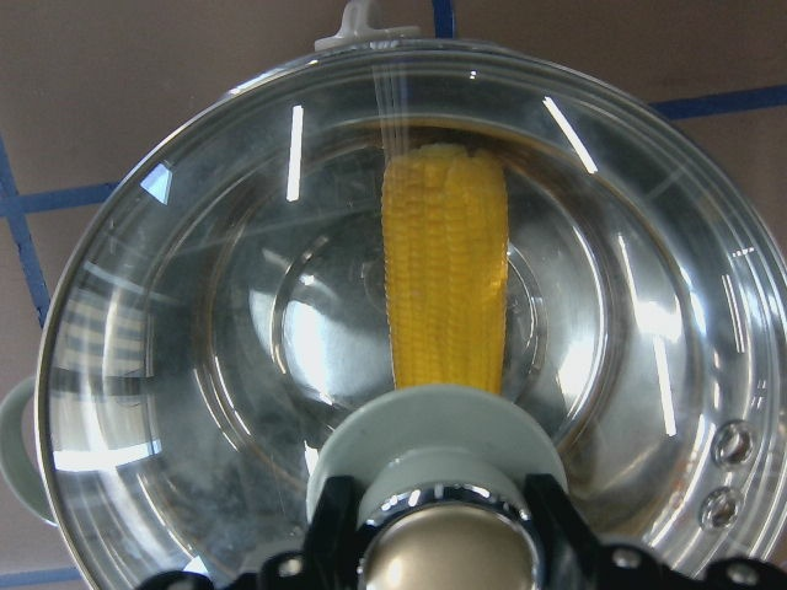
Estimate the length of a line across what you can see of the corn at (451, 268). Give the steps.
Real size ~ 4.9 cm
Opposite edges: (385, 268), (507, 268)
Size in the image = 507 - 385 = 122 px
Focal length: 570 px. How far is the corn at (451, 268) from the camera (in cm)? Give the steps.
Distance = focal length * real size / size in the image = 570 * 4.9 / 122 = 22.9 cm
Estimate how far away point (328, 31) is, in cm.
28.0
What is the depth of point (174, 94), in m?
0.29
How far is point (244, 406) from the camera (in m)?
0.26
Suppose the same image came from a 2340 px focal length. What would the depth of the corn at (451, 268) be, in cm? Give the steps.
Distance = focal length * real size / size in the image = 2340 * 4.9 / 122 = 94.0 cm
